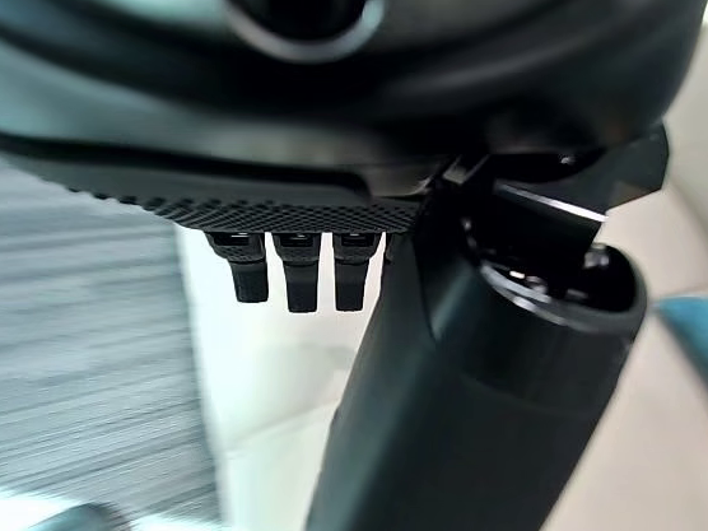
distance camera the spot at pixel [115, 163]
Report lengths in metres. 0.062 metres
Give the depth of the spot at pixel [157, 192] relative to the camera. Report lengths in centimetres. 7.1 centimetres
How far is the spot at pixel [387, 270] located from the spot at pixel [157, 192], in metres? 0.046 metres
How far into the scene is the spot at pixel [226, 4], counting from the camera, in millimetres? 45 millimetres
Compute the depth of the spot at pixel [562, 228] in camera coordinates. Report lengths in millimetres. 64 millimetres
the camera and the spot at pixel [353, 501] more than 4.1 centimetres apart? yes
